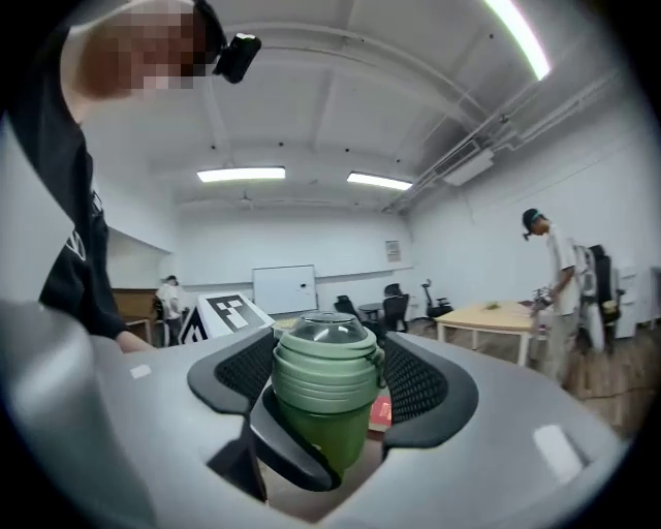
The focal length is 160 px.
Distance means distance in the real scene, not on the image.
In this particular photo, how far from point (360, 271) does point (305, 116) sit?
10.539ft

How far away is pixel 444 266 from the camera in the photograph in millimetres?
3165

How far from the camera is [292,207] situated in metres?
3.515

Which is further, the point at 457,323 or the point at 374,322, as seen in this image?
the point at 374,322

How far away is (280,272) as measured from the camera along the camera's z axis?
304.0cm

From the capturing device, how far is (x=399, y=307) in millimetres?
2153

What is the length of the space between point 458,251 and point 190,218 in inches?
237.96

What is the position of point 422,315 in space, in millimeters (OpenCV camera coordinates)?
(2602, 1612, 3797)

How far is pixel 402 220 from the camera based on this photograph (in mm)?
4256

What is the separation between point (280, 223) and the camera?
3380 mm

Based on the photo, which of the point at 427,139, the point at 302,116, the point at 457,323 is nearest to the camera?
the point at 457,323

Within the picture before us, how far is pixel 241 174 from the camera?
6.073 feet

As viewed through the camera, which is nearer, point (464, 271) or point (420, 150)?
point (420, 150)

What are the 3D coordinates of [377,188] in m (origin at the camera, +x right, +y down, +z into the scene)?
(1.142, -1.633, 3.419)

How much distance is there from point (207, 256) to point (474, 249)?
18.149ft

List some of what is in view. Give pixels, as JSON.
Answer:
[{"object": "translucent green plastic travel cup", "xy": [331, 439]}]

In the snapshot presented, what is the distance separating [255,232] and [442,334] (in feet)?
12.159

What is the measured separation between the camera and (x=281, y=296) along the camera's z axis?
116.26 inches
